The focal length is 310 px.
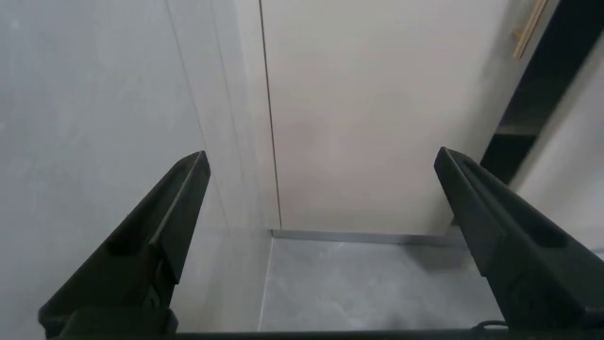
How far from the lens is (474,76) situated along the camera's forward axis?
47.7 cm

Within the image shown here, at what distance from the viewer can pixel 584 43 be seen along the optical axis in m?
0.435

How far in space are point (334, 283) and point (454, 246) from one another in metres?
0.323

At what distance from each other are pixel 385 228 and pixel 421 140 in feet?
0.890

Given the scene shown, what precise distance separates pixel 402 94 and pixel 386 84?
1.35 inches

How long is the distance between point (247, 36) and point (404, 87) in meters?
0.256

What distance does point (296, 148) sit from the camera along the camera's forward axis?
23.04 inches

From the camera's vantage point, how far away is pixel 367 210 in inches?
28.05

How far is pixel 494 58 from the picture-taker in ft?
1.494

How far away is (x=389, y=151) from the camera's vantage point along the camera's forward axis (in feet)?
1.923

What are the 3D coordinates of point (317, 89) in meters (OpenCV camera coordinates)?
(0.026, -0.138, 0.499)

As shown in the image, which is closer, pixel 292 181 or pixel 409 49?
pixel 409 49

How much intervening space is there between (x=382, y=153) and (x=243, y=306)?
1.242ft

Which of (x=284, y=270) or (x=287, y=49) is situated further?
(x=284, y=270)

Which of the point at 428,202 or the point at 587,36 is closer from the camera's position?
the point at 587,36

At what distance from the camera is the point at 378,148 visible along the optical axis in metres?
0.581

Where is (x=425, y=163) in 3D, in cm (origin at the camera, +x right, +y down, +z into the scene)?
(24.4, -2.0, 60.6)

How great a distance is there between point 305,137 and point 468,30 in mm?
300

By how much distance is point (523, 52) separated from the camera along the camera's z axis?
440 millimetres

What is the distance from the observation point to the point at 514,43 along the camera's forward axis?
438 mm

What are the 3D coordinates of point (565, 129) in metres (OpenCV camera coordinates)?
(0.471, -0.079, 0.540)
